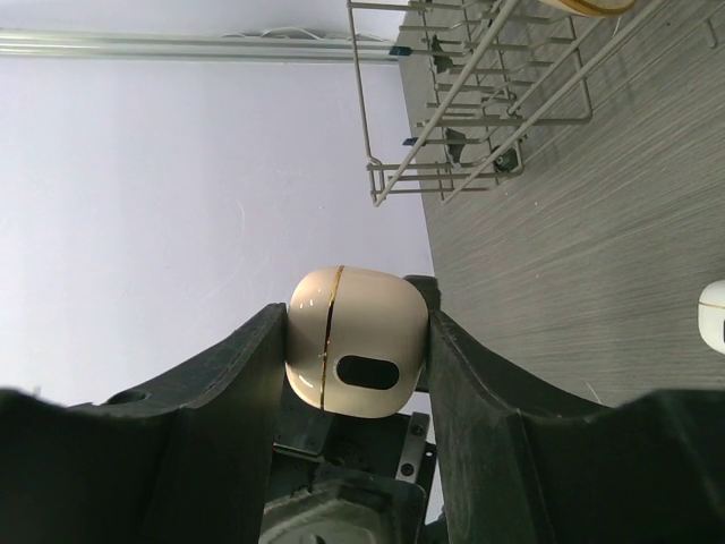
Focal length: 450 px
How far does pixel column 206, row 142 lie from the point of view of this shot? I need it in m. 0.752m
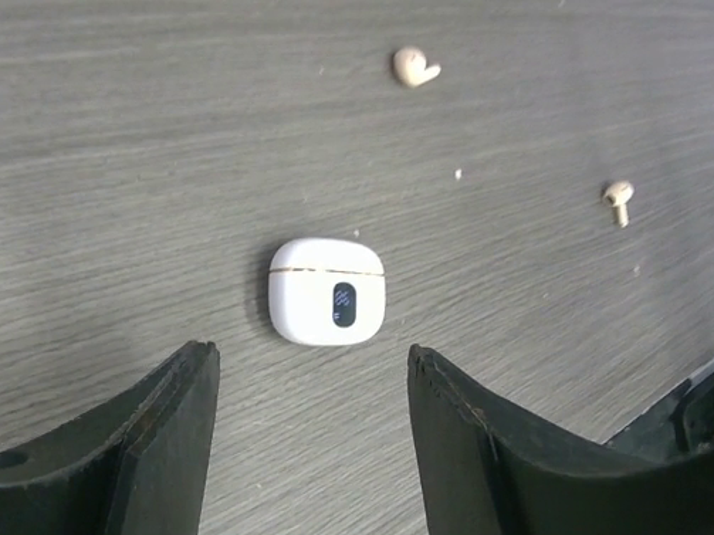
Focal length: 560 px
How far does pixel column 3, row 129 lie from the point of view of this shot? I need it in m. 0.180m
